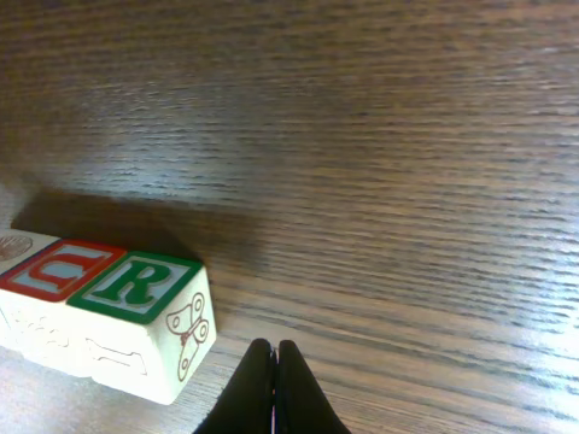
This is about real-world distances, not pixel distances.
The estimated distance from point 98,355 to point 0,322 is 4.0cm.
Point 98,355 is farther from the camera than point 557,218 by 2.6cm.
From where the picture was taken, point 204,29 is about 8.9cm away.
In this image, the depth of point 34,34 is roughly 10.5cm.
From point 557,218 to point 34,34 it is 13.8cm.
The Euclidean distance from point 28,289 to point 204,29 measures 8.9cm.
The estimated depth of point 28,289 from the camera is 11.0cm.
